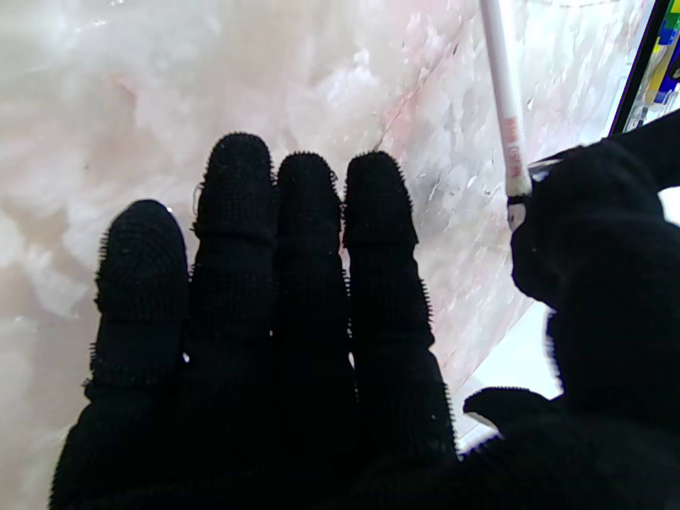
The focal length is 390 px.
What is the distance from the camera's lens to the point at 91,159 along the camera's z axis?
130mm

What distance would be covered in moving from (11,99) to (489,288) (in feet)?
1.676

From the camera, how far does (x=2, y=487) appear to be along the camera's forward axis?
0.485ft

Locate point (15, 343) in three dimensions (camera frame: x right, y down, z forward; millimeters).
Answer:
(-117, 32, 132)

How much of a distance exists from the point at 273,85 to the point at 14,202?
0.357ft

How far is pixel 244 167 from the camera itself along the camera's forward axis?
92 mm

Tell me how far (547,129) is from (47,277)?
506 millimetres

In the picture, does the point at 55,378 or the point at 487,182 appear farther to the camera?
the point at 487,182

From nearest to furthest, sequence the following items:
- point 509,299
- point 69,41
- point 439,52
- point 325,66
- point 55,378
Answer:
1. point 69,41
2. point 55,378
3. point 325,66
4. point 439,52
5. point 509,299

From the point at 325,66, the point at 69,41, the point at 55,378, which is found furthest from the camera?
the point at 325,66

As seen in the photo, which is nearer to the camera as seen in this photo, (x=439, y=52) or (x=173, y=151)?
(x=173, y=151)

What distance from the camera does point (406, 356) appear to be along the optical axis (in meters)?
0.091

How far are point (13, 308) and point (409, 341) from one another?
134 mm

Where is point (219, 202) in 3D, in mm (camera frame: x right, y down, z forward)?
(-28, -12, 88)

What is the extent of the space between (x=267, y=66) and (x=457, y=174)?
207mm

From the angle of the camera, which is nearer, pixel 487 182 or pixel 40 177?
pixel 40 177

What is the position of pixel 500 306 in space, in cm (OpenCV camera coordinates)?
(23.9, 7.7, 59.2)

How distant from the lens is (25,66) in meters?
0.109

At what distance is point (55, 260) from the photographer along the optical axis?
13.2 cm

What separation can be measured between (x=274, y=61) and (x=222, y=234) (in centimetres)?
11.3

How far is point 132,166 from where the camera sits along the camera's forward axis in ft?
0.460

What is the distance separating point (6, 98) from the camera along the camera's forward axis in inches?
4.26

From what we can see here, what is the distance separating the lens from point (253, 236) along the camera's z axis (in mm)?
88
